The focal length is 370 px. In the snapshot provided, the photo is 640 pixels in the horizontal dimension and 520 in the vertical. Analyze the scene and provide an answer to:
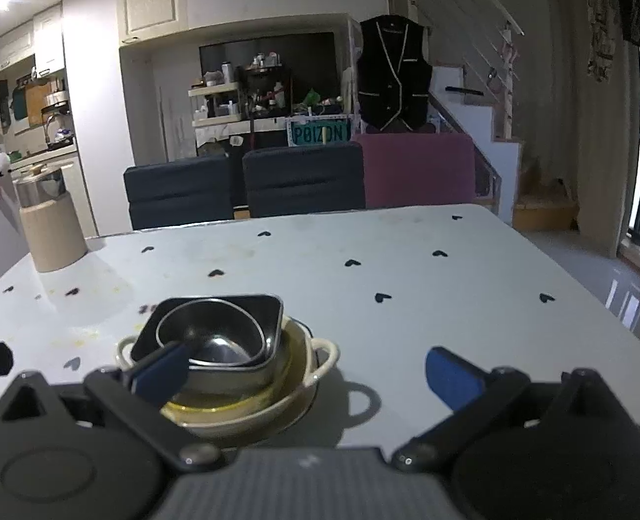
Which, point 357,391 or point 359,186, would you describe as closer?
point 357,391

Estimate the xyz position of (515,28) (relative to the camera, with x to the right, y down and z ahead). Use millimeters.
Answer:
(1346, -1587, 1880)

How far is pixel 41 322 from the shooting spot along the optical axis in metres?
0.51

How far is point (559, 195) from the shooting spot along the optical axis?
105.40 inches

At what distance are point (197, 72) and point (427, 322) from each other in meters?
2.66

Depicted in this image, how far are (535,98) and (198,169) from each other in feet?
8.99

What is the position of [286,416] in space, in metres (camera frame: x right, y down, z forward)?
(-0.028, 0.136, 0.296)

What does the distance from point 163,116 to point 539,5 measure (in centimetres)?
320.5

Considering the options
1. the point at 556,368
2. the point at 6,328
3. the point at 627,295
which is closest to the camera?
the point at 556,368

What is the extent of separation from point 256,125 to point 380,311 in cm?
205.7

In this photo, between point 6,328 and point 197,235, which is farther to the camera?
point 197,235

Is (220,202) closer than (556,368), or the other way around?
(556,368)

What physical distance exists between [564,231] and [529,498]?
3236mm

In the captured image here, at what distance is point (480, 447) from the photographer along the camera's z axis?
5.4 cm

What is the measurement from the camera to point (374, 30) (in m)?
1.90

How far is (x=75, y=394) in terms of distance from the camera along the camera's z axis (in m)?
0.07

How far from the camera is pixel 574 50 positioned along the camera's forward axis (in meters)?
2.10

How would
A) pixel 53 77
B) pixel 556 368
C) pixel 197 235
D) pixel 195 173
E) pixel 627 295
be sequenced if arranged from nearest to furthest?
pixel 556 368 < pixel 197 235 < pixel 195 173 < pixel 627 295 < pixel 53 77

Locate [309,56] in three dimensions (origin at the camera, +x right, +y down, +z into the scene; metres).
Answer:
(-0.068, -1.459, 2.341)

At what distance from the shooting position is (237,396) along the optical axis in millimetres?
291

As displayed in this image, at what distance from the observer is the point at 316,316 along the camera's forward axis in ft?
1.65

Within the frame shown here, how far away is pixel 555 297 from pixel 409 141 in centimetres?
177.2

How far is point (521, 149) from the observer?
2318 mm
